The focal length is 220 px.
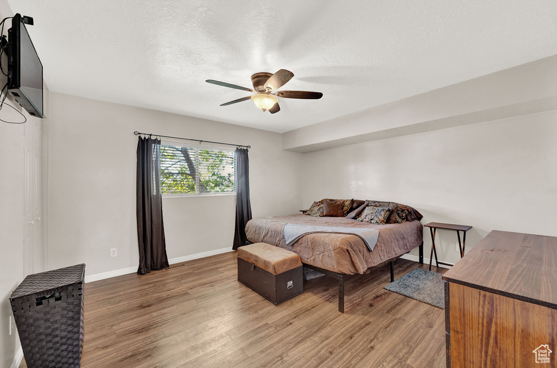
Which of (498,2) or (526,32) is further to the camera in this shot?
(526,32)

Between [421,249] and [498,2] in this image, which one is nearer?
[498,2]

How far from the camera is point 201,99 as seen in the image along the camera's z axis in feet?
10.4

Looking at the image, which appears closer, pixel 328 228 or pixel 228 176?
pixel 328 228

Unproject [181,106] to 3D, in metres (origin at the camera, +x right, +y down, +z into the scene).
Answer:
(-1.50, -1.20, 3.45)

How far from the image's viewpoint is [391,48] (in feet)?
6.68

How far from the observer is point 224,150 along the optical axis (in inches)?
174

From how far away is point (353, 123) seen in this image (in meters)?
3.85

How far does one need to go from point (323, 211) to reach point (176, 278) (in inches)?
113

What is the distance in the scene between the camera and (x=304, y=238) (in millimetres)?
2758

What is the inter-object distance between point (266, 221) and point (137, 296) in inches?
76.5

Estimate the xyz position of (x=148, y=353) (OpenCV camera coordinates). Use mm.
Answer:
(-1013, 1319, 1741)

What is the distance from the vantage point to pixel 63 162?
292 centimetres

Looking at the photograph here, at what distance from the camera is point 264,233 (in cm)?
350

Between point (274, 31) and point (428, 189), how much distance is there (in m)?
3.35

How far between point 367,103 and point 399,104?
17.3 inches

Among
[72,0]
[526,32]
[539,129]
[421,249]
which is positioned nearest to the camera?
[72,0]

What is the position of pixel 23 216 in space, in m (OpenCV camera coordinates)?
(-2.06, 0.27, 1.80)

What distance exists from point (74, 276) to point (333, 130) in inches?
156

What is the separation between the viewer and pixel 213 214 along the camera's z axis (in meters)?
4.23

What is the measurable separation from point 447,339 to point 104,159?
13.4 ft

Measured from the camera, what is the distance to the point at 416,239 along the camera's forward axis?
3443 millimetres

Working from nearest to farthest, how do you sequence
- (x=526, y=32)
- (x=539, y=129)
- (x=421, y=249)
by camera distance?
(x=526, y=32)
(x=539, y=129)
(x=421, y=249)
